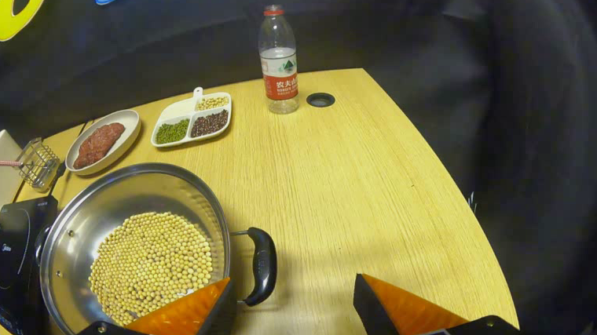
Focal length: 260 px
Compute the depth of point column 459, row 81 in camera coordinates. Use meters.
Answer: 0.509
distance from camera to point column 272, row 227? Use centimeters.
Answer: 27.9
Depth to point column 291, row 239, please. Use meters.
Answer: 0.263
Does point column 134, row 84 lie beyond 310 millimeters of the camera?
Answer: yes
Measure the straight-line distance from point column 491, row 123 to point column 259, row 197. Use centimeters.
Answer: 64.1
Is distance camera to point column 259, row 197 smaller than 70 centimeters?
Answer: yes
